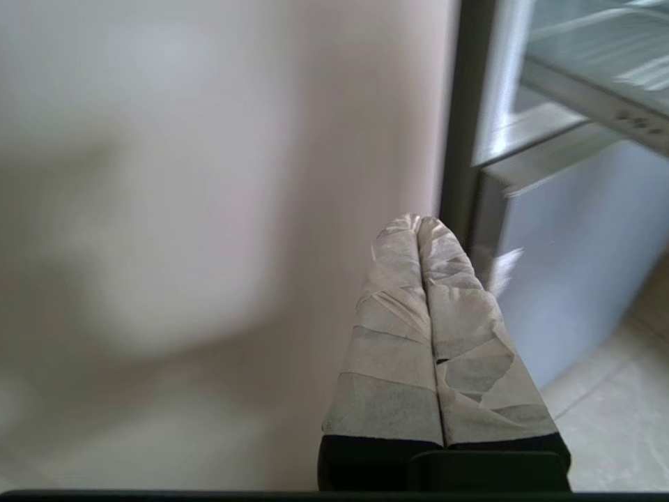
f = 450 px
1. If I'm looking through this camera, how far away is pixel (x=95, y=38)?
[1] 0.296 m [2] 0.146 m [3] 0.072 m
1
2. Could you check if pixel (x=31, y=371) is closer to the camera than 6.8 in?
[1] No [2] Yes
1
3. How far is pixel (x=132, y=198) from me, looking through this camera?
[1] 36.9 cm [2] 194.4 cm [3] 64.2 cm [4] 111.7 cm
1
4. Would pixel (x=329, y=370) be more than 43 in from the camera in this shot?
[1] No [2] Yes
1
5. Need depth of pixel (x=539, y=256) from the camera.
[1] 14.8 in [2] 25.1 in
2
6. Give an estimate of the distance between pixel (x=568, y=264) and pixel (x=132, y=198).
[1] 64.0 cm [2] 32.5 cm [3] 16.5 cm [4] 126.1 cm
1
